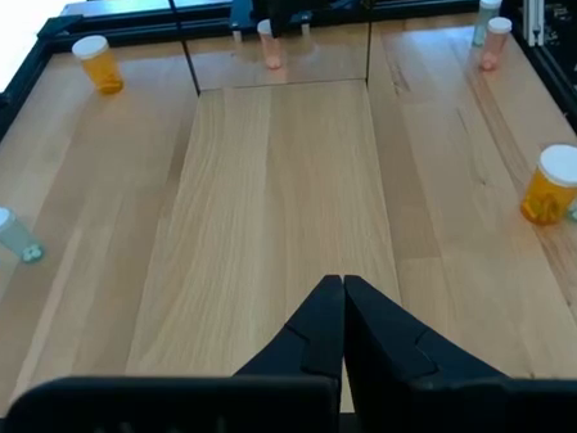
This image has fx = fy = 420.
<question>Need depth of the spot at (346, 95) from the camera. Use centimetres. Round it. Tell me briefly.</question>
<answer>The spot at (346, 95) lies at roughly 47 cm from the camera.</answer>
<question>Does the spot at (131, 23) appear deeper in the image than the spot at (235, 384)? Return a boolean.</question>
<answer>true</answer>
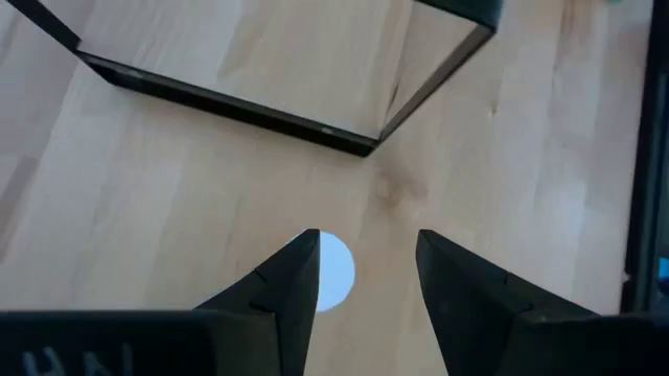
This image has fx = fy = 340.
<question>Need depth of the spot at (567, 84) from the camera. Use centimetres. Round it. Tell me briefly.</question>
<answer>The spot at (567, 84) lies at roughly 31 cm from the camera.</answer>
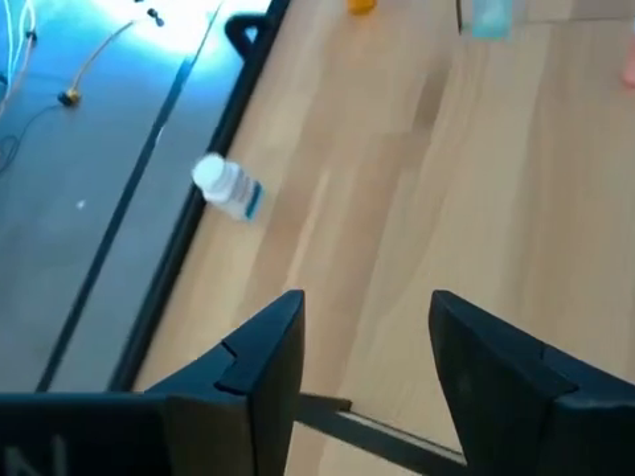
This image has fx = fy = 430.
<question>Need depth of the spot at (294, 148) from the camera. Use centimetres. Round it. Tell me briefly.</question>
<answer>The spot at (294, 148) lies at roughly 54 cm from the camera.</answer>
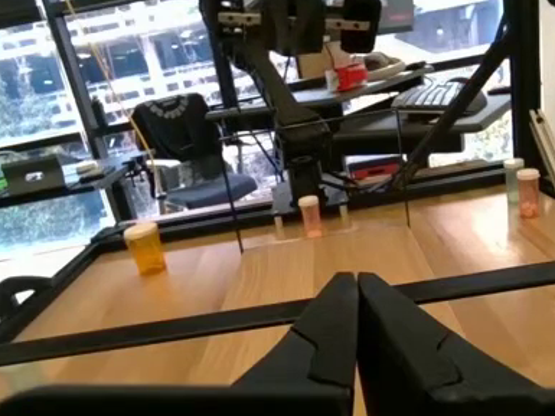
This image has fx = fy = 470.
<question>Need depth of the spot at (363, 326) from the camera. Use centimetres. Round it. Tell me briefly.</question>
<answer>The spot at (363, 326) lies at roughly 9 cm from the camera.</answer>
